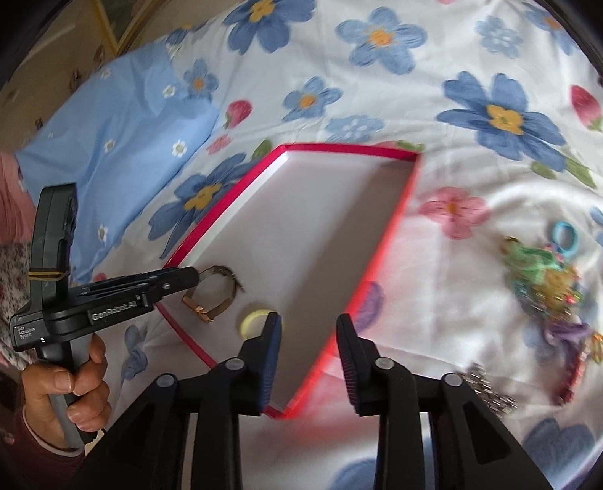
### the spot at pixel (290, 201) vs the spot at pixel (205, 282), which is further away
the spot at pixel (290, 201)

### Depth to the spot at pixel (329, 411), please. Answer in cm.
12.7 centimeters

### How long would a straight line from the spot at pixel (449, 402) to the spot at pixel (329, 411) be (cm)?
10.5 centimeters

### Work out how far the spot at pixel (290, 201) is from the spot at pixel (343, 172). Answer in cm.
7.8 centimeters

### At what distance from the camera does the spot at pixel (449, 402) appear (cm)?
4.8 centimeters

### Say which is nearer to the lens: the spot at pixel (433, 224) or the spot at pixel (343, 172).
the spot at pixel (433, 224)

